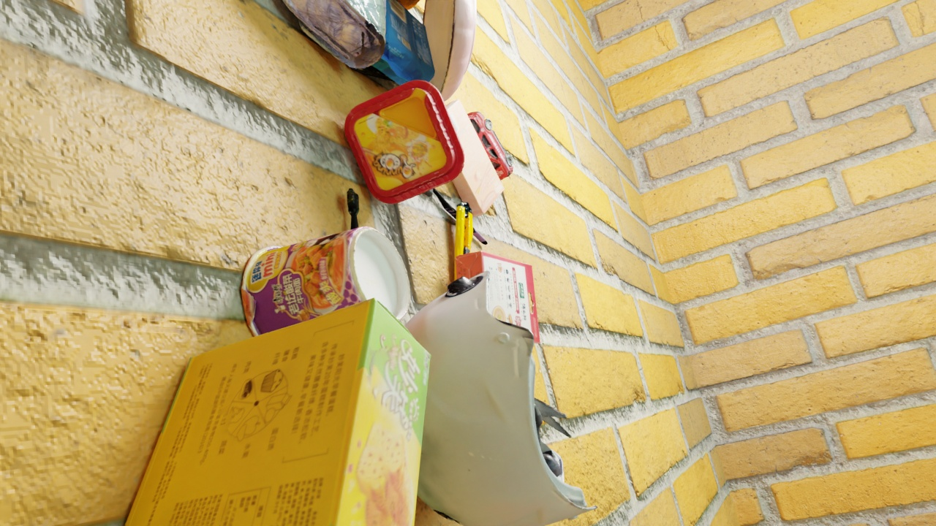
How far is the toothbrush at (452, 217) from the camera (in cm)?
93.3
